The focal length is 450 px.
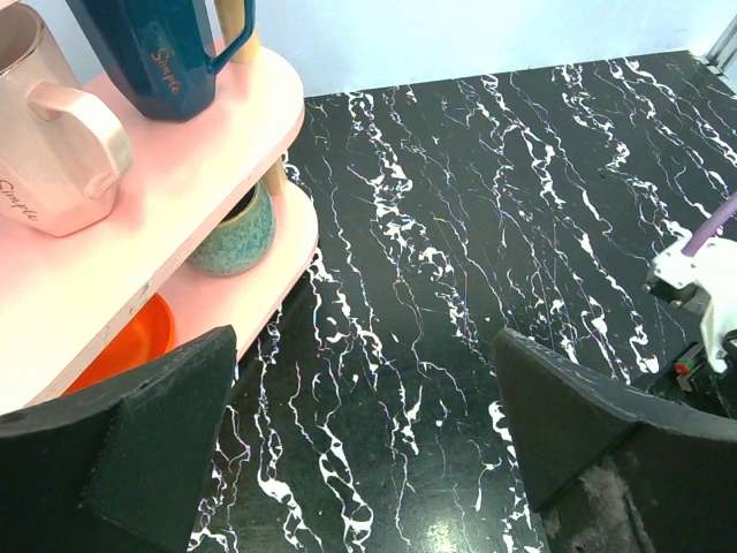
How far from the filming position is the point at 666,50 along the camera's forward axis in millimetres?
764

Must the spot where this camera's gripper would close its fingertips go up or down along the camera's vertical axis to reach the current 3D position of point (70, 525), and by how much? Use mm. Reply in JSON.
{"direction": "down", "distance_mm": 19}

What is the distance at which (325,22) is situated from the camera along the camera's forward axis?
589 mm

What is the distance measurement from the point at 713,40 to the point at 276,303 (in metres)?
0.876

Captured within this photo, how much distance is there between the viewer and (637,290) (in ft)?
1.650

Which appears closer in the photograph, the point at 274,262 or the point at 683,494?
the point at 683,494

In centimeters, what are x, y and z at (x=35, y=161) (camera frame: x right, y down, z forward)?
(-17.0, -6.0, 22.6)

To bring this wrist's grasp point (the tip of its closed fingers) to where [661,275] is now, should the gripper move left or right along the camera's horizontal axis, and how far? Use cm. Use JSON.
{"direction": "right", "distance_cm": 18.0}

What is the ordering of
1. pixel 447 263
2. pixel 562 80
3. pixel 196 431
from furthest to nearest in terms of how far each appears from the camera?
pixel 562 80 > pixel 447 263 > pixel 196 431

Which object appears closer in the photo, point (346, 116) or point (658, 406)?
point (658, 406)

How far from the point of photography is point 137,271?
0.899 feet

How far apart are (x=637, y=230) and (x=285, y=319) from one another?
1.437 ft

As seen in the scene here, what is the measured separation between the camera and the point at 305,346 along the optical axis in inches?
18.03

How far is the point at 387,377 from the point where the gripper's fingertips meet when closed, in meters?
0.303

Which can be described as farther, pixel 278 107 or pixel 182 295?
pixel 182 295

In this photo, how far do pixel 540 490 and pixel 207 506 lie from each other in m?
0.351

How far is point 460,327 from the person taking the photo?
473mm

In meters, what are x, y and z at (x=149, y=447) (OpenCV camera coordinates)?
(-0.045, 0.034, 0.091)

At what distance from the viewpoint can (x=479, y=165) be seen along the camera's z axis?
0.602 meters

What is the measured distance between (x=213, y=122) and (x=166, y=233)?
108 mm

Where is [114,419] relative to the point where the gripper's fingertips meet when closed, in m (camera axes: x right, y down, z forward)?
(-0.043, 0.005, -0.071)

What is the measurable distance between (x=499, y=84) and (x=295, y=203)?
40.3 centimetres

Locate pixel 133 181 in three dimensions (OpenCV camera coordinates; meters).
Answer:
(-0.165, -0.069, 0.311)

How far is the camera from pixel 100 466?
0.074m

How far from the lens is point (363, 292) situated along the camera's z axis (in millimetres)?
493

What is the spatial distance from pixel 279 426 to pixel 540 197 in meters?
0.419

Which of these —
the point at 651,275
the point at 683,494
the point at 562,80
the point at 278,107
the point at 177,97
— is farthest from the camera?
the point at 562,80
